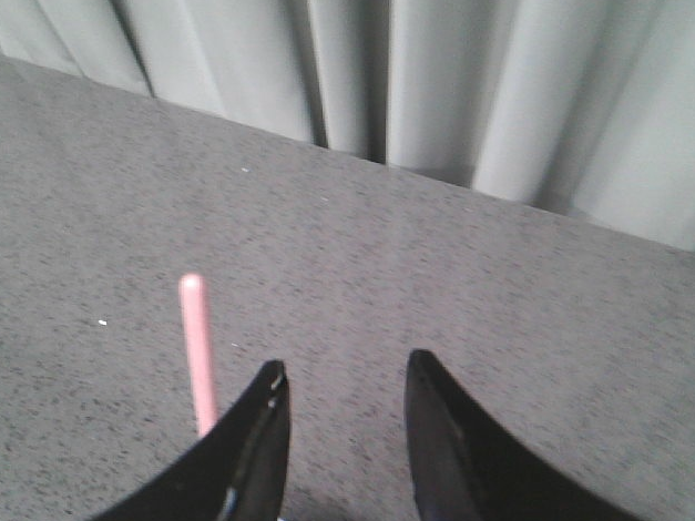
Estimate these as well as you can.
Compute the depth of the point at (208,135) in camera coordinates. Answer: Estimated at 54.3 cm.
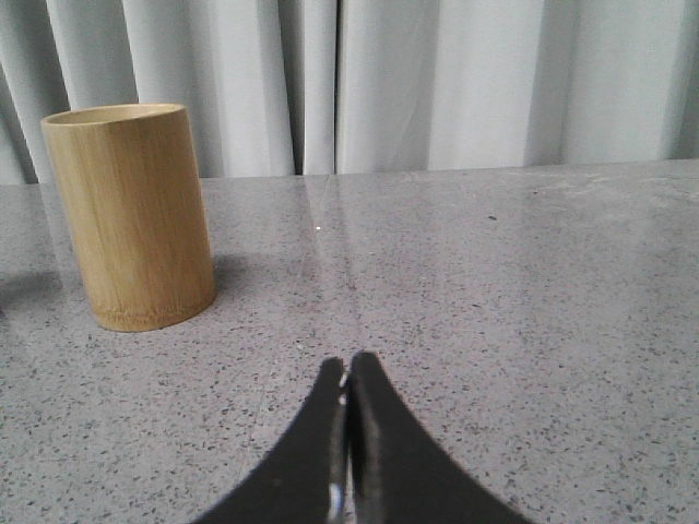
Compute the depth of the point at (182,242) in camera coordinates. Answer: Estimated at 33.0 cm.
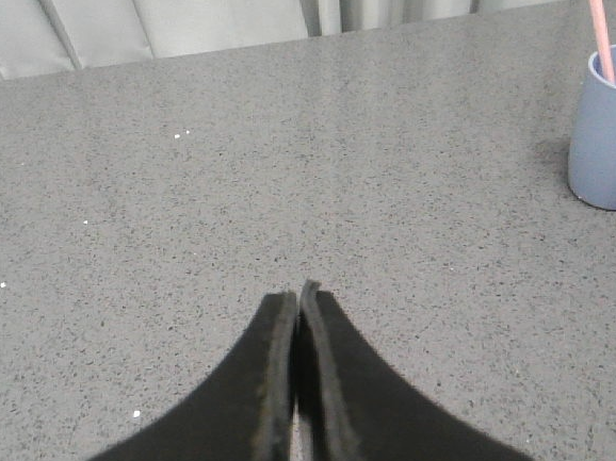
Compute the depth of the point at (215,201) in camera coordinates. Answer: Estimated at 44.2 cm.
